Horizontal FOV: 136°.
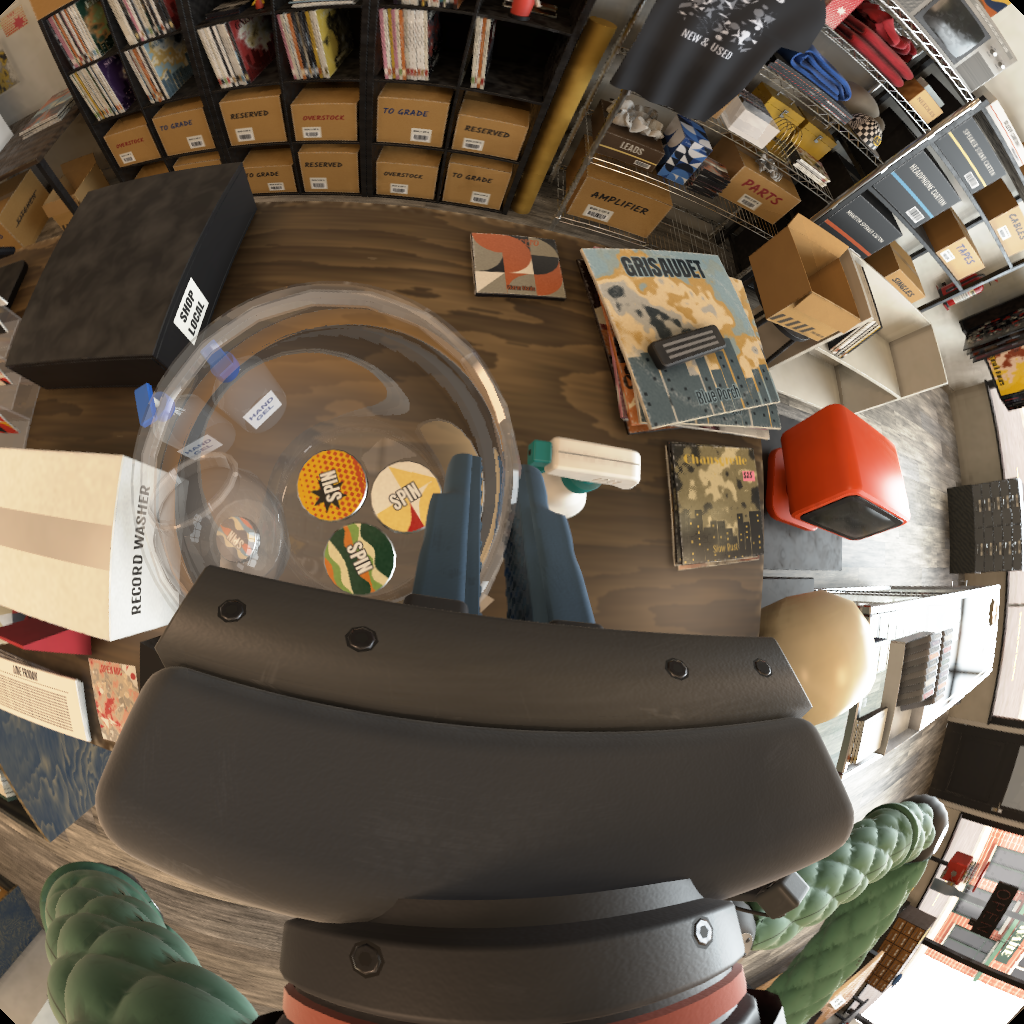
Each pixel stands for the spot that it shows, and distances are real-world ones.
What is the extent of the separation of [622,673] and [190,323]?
0.64 metres

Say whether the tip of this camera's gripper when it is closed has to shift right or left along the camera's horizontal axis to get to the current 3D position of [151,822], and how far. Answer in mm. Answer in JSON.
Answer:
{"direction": "left", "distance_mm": 31}

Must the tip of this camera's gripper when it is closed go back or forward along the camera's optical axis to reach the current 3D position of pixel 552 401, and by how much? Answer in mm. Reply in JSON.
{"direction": "forward", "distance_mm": 440}

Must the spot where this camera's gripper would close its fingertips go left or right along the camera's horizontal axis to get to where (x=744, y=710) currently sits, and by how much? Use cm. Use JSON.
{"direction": "right", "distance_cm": 4.6}

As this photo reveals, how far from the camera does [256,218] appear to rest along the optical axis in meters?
0.51

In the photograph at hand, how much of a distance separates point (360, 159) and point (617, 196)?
1133 millimetres

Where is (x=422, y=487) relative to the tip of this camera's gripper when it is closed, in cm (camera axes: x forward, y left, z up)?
(17.1, 6.1, 0.9)

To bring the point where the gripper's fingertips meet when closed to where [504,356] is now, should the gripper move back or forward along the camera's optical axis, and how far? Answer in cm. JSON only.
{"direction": "forward", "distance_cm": 43.0}

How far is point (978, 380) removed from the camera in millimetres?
2475

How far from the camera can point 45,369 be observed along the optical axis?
0.33m

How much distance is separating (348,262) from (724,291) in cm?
65.1

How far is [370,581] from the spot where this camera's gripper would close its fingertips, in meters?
0.20

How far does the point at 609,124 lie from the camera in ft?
3.52

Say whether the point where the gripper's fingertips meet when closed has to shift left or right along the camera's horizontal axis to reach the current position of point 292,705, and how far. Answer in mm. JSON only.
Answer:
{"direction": "left", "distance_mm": 20}

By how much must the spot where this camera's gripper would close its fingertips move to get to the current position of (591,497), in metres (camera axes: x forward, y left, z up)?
(0.439, -0.118, 0.010)

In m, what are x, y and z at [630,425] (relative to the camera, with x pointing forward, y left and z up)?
(0.594, -0.170, 0.124)

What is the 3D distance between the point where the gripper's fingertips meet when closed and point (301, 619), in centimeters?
10.2

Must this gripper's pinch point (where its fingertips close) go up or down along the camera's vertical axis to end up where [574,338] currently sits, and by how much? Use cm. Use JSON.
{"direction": "up", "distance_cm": 25.3}

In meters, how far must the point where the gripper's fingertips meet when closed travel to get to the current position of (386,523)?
0.18

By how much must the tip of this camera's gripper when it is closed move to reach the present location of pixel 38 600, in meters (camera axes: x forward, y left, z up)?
(0.105, 0.516, -0.108)
